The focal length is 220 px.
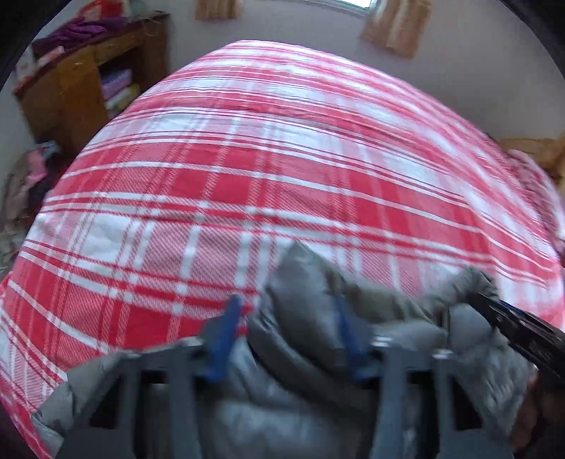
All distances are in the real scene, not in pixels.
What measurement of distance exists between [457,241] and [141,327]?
0.328 meters

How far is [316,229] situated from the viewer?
0.179 metres

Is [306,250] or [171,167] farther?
[171,167]

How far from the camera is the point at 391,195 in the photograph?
217 millimetres

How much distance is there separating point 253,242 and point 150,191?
0.108m

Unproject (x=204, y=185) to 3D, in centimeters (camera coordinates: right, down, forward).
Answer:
(-7.1, -5.2, 17.9)

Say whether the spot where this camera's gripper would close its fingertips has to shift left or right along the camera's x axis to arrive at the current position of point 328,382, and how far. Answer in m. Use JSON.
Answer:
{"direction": "right", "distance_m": 0.028}

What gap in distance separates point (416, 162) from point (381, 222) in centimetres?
15.9

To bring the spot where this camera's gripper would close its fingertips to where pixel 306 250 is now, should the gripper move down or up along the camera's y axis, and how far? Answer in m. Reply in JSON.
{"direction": "up", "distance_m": 0.029}

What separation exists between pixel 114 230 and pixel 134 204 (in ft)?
0.097

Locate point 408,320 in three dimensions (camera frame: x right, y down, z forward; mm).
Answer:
(102, 63, 151)

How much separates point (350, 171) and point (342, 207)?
56 mm

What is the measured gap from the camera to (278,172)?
0.659 feet

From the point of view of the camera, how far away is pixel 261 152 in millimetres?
212

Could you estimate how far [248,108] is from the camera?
0.257 meters

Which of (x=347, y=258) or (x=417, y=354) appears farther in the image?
(x=347, y=258)

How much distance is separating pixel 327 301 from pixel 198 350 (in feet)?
0.290

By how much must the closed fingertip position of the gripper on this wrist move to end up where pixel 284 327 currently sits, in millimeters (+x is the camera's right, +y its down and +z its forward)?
(0, 19, 3)

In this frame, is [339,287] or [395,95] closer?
[339,287]

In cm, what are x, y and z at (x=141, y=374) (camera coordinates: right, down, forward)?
(-5.2, 4.7, 5.6)

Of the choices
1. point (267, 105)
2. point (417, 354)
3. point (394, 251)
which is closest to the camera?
point (417, 354)

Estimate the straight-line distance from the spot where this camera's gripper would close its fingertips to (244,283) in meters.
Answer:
0.033

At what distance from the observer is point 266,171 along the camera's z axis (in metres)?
0.199

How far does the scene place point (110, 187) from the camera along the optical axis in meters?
0.162

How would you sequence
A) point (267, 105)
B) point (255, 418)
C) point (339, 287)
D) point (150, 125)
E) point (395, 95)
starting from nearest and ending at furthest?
point (255, 418), point (339, 287), point (150, 125), point (267, 105), point (395, 95)

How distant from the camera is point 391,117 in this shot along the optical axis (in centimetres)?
33.8

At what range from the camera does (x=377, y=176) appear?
0.749ft
